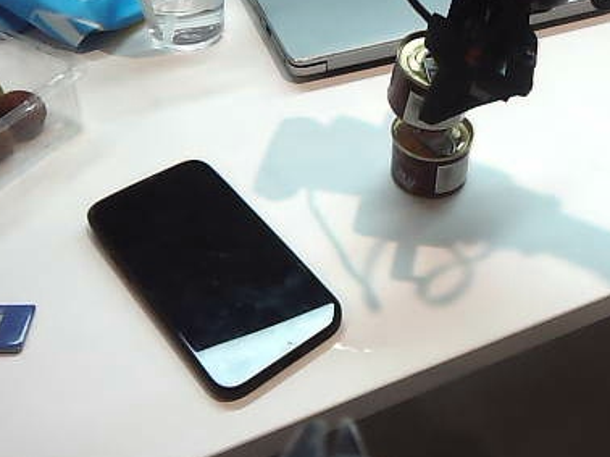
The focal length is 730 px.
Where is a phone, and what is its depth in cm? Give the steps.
Pixel: (238, 302)
Opposite edges: (153, 315), (268, 227)
Apparent size = √((268 - 153)² + (315 - 227)²) = 145 px
Physical size ≈ 8.3 cm
Distance = focal length · physical size / apparent size = 730 · 8.3 / 145 = 41.8 cm
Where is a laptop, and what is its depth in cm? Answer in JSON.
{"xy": [331, 21], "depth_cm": 59.8}
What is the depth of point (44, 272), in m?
0.43
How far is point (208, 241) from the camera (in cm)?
43.7
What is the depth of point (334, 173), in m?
0.50
